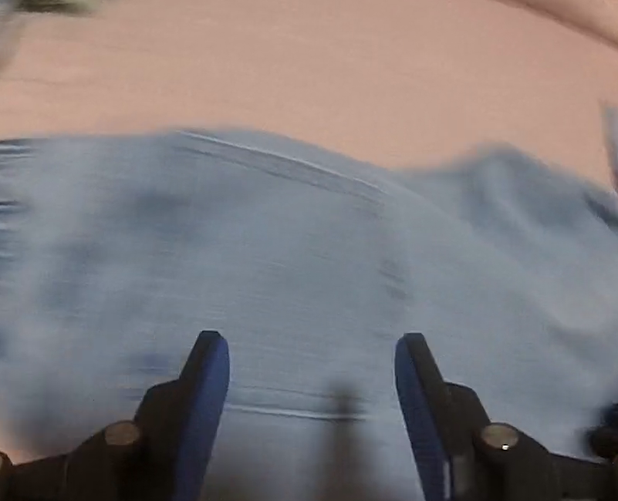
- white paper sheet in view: N
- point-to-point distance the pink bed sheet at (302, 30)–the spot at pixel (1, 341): 310 mm
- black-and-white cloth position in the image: Can't see any black-and-white cloth
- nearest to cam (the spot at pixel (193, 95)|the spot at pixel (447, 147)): The spot at pixel (193, 95)
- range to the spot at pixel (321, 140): 268 mm
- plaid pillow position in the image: Plaid pillow not found
